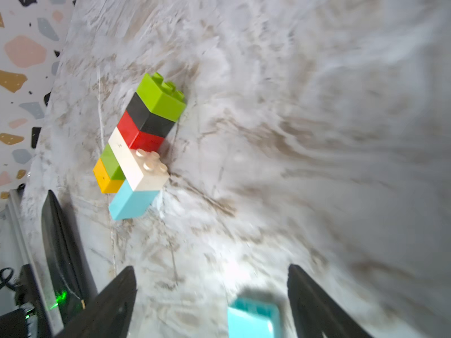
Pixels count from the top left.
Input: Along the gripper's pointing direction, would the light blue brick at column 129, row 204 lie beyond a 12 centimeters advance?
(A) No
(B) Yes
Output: A
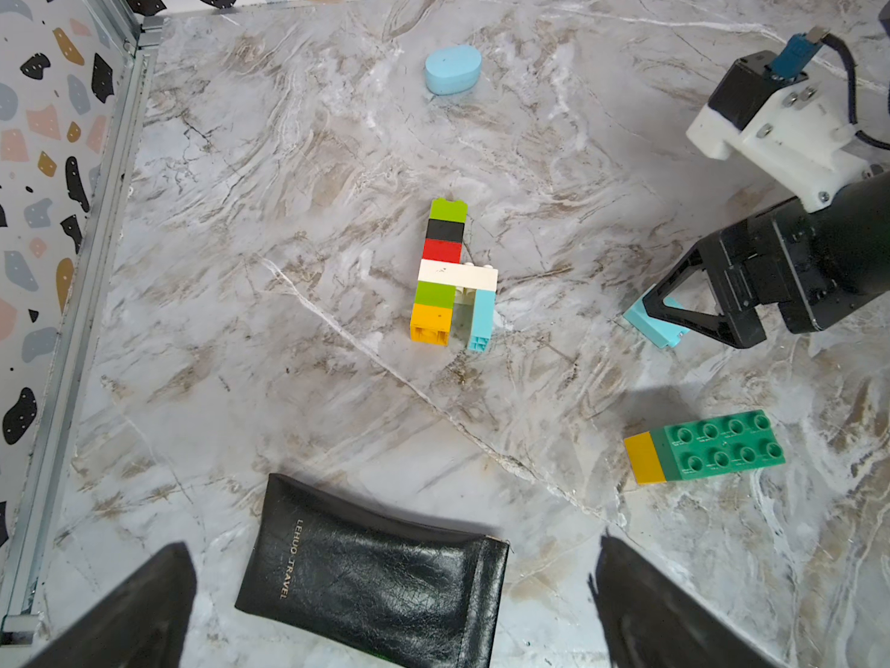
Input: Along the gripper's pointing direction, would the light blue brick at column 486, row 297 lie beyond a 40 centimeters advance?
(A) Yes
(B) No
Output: B
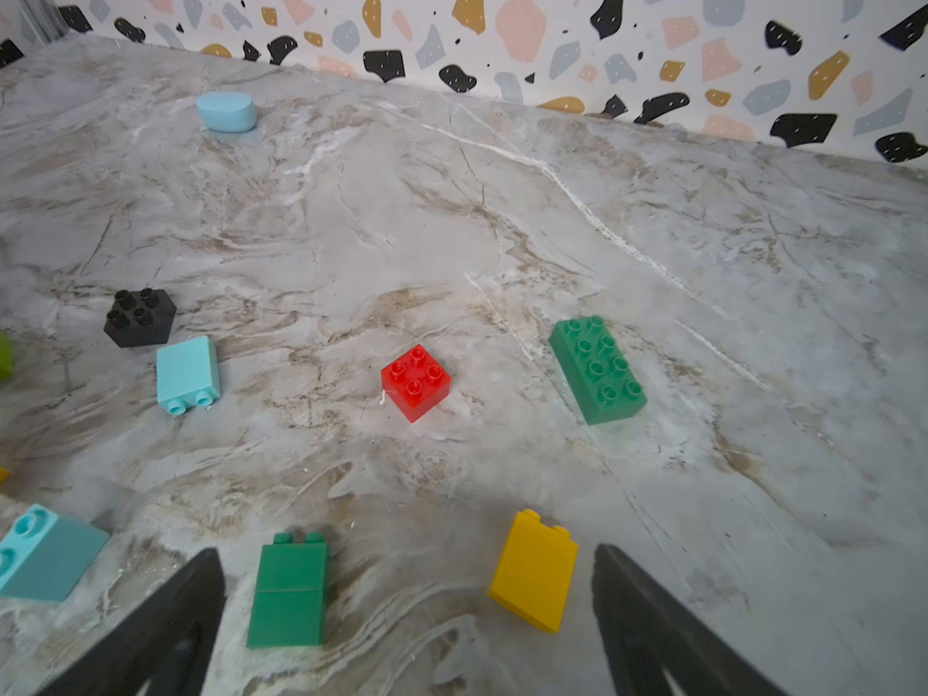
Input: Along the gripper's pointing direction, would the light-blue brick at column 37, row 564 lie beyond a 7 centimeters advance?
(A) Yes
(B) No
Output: B
